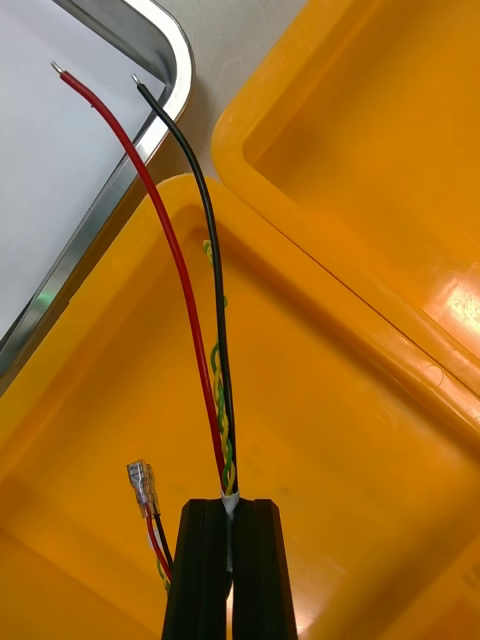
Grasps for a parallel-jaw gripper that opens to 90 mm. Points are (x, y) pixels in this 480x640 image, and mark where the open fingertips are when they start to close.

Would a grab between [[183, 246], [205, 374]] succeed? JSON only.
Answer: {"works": true}

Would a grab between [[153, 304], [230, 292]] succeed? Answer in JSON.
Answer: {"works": true}

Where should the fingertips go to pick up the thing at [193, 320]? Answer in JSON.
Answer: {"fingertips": [[172, 315], [215, 307]]}

